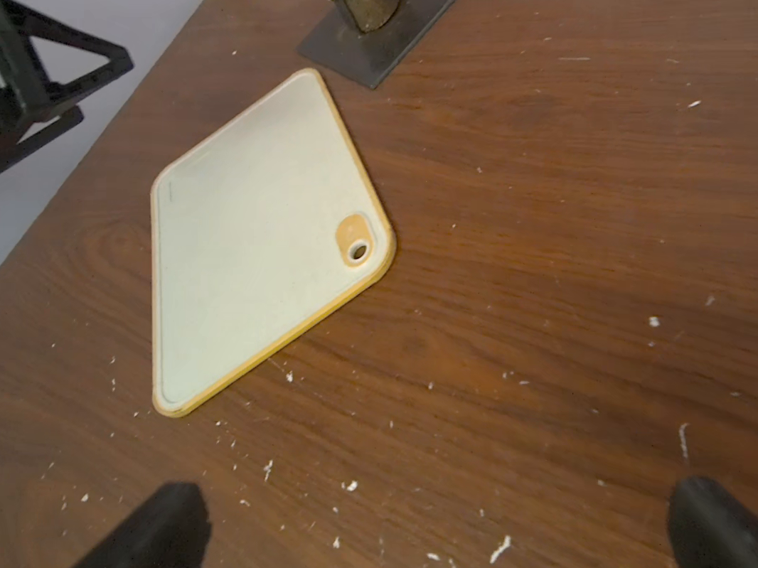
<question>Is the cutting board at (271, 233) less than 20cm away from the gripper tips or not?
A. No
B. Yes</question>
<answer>A</answer>
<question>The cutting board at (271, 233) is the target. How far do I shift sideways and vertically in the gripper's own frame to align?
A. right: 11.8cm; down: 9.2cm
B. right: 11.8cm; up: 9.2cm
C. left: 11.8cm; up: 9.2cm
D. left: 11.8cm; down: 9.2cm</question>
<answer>D</answer>
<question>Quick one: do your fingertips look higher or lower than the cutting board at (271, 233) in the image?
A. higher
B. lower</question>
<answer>B</answer>
